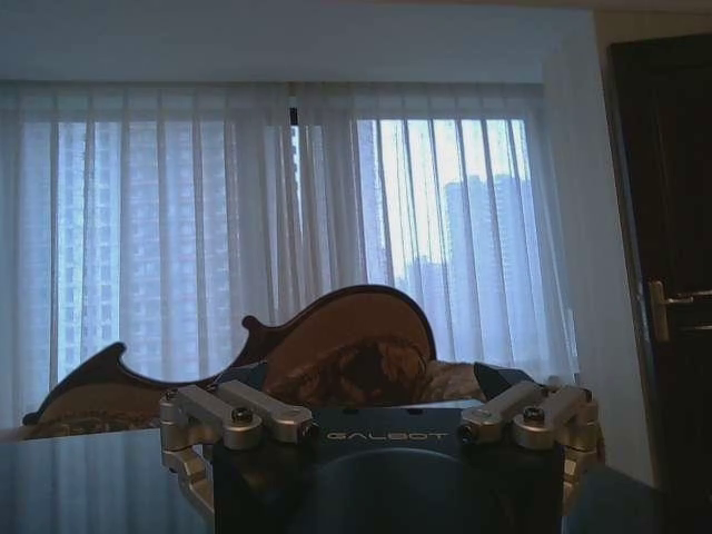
From the lens, point <117, 53> is about 2.06 meters away.
Looking through the camera, point <229, 349> is about 2.41 meters away.
The depth at point <624, 329> is 1.83 meters.
Out of point <686, 250> and point <564, 75>, the one further from the camera is point <564, 75>.
In this image, the depth of point <698, 399> is roughly 1.64 meters.
The distance between the lens and point <664, 175> is 1.72 meters.
